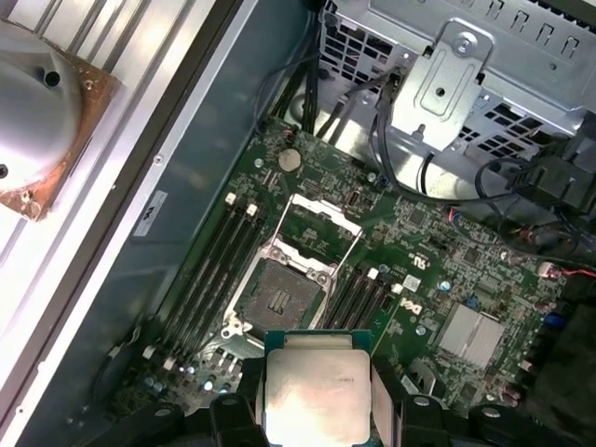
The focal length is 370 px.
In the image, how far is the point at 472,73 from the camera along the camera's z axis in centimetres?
24.8

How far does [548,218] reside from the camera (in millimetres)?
316

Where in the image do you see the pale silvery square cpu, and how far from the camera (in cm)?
(318, 391), 14.9 cm

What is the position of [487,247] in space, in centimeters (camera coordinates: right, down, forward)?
(16.8, 1.8, 32.4)

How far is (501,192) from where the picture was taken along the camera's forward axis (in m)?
0.34

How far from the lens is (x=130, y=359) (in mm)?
323

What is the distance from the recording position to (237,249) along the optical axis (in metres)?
0.33

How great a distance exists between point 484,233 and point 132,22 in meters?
0.39

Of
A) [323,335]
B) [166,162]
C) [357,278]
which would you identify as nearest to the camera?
[323,335]

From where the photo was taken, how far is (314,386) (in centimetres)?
14.9

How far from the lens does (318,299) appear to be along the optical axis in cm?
32.2

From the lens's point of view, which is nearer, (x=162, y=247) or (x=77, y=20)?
(x=162, y=247)

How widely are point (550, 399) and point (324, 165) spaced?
0.26m

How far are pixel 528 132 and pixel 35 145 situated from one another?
39.8 centimetres

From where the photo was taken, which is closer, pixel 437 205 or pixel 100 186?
pixel 437 205

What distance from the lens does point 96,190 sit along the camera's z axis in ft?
1.16

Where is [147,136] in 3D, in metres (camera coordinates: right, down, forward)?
(-0.072, -0.044, 0.179)

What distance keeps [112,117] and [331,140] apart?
0.21 metres
